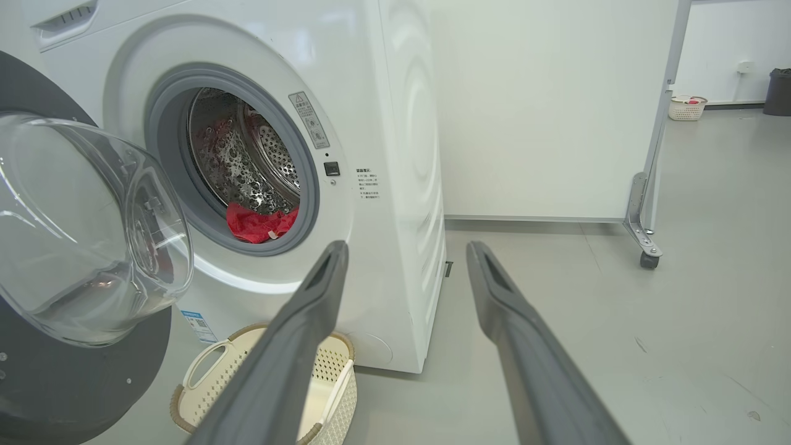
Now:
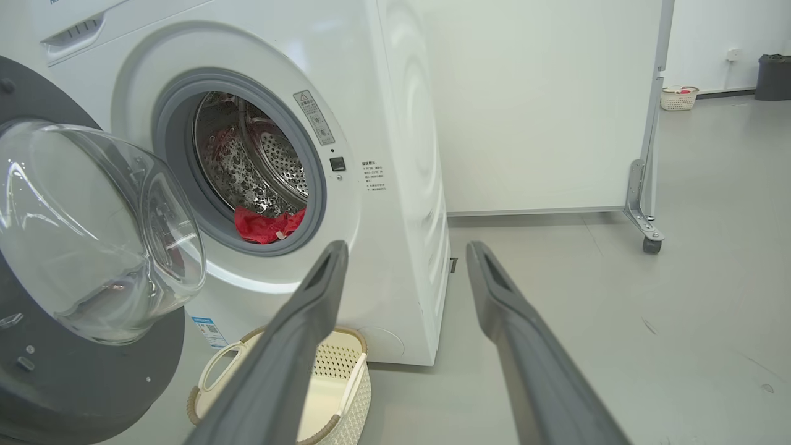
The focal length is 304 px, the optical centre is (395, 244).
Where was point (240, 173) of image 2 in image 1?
[237, 166]
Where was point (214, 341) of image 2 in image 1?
[203, 335]
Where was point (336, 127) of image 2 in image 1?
[331, 131]
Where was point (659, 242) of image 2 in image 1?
[656, 258]
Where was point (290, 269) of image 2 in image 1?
[282, 269]
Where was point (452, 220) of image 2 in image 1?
[450, 223]
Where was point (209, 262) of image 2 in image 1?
[198, 258]
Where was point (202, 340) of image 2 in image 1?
[190, 335]
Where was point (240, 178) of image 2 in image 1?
[236, 171]
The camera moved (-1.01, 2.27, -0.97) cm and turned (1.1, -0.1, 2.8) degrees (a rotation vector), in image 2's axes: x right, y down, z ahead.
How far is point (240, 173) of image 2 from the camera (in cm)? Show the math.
Match in image 1: (237, 166)
Lens distortion: small
Without the rotation = (237, 166) rotated by (-1.1, 0.1, -2.8) degrees = (235, 180)
Parallax in y = 180 − 173 = 7 px, too small to triangulate
Depth by eye ≈ 65.2 cm
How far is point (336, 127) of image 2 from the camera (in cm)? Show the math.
Match in image 1: (331, 131)
Lens distortion: small
Without the rotation = (331, 131) rotated by (-1.1, 0.1, -2.8) degrees = (327, 141)
Parallax in y = 141 − 127 = 14 px
Pixels from centre = 141 − 244 = -103 px
Depth = (focal length × move down − pixels from centre × move ahead) / parallax = (304 × 2.27 − (-103) × (-0.97)) / 14 = (690.08 − 99.91) / 14 = 590.17 / 14 = 42.2 cm
